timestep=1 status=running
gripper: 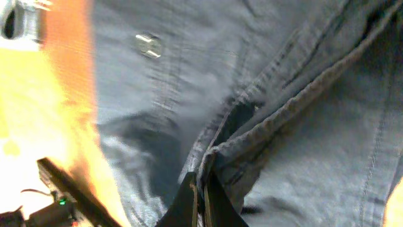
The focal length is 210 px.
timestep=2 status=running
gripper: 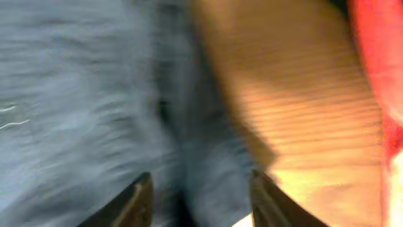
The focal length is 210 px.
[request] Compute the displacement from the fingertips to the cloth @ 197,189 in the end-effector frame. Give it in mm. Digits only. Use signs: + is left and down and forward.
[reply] [2, 62, 61]
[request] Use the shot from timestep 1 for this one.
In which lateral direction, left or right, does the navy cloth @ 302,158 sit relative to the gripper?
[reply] right
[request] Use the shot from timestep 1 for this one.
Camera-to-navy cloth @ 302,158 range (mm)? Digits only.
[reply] 153
